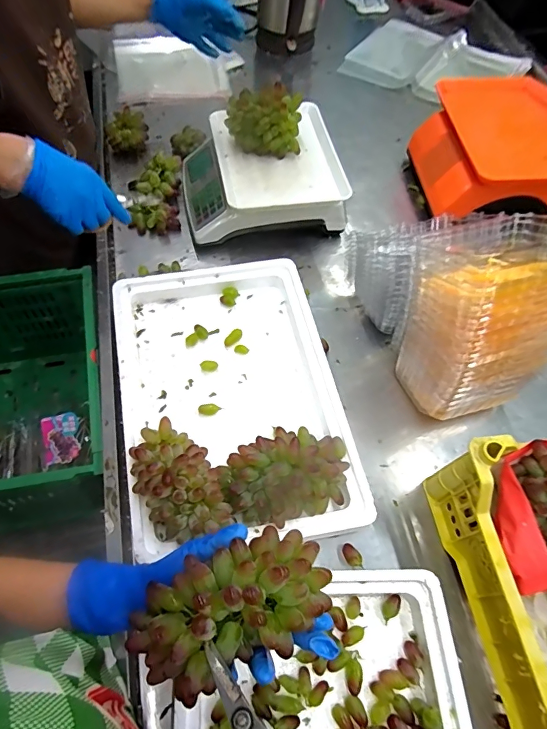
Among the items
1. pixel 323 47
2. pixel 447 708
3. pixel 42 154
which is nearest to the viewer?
pixel 447 708

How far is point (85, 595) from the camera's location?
0.29 m

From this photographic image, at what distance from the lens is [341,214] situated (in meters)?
0.78

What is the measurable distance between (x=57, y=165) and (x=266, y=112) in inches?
13.77

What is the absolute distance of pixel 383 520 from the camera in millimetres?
540

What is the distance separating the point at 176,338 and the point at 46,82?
37.8 cm

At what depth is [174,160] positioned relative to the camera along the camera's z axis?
2.684 ft

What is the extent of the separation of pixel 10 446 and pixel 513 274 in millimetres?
743

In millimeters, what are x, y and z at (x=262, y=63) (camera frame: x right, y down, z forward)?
(-42, -714, 1138)

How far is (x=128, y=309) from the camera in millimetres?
644

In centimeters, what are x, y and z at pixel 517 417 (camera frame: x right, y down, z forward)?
(35.7, 8.9, 64.6)

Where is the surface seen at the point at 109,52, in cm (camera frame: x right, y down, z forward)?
(-39.4, -70.7, 104.9)

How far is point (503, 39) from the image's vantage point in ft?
4.21

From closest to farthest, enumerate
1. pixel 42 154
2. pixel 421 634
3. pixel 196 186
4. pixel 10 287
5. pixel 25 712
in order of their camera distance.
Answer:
pixel 25 712 < pixel 421 634 < pixel 42 154 < pixel 10 287 < pixel 196 186

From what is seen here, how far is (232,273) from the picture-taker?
0.69 metres

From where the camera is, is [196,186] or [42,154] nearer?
[42,154]

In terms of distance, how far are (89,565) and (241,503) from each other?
0.607 ft

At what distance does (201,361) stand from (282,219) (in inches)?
12.05

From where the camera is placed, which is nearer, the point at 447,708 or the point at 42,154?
the point at 447,708

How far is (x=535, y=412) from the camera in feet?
2.15

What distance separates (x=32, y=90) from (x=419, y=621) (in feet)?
2.75

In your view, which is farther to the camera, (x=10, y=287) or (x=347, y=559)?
(x=10, y=287)

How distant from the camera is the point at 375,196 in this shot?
35.79 inches
